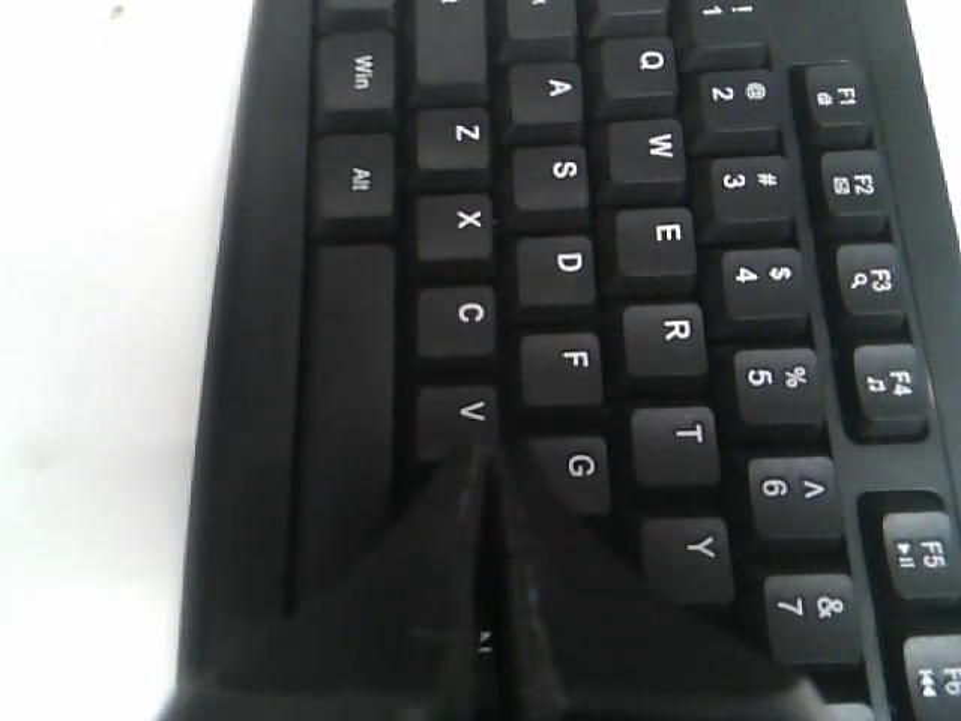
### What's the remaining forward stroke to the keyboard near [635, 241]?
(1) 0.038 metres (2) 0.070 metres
1

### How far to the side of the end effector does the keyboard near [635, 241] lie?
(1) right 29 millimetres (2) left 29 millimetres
1

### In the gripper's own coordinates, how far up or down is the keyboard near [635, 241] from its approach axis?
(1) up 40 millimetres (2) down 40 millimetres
1

